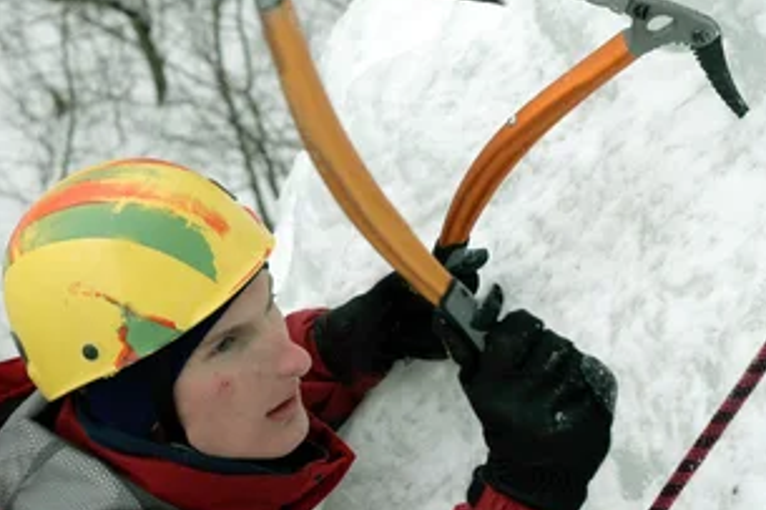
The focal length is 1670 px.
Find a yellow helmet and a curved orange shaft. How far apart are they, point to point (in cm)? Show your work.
Yellow helmet: at (124, 267), depth: about 171.4 cm
Curved orange shaft: at (345, 159), depth: about 150.0 cm
Gap in the image plane: about 23.5 cm
Depth gap = 171.4 - 150.0 = 21.4 cm
Straight-line distance = sqrt(gap in the image plane^2 + depth gap^2) = sqrt(23.5^2 + 21.4^2) = 31.8 cm
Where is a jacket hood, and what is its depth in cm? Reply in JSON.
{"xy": [79, 491], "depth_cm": 170.8}
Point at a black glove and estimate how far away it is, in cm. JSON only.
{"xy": [538, 413], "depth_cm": 147.0}
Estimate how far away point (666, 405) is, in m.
1.647
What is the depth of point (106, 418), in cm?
179.6
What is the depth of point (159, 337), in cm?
173.0
